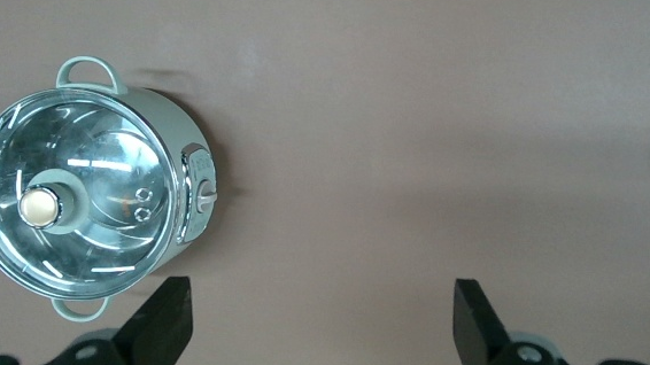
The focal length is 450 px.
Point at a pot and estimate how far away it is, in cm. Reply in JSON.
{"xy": [98, 184], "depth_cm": 56.1}
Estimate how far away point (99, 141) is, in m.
0.564
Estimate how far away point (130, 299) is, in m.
0.643
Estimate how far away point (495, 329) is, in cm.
11.6
